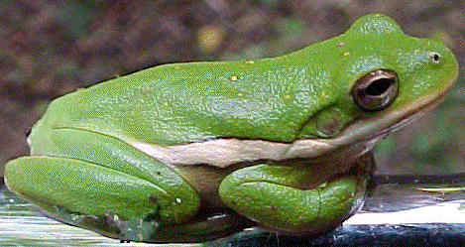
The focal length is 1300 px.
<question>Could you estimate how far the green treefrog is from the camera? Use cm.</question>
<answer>~15 centimetres.</answer>
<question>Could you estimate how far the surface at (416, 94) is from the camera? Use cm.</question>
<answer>~15 centimetres.</answer>
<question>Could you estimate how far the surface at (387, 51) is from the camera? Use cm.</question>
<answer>~15 centimetres.</answer>
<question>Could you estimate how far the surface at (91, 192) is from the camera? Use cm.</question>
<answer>~15 centimetres.</answer>
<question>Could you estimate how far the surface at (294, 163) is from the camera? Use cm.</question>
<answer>~15 centimetres.</answer>
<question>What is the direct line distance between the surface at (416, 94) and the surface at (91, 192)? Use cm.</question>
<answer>~4 centimetres.</answer>
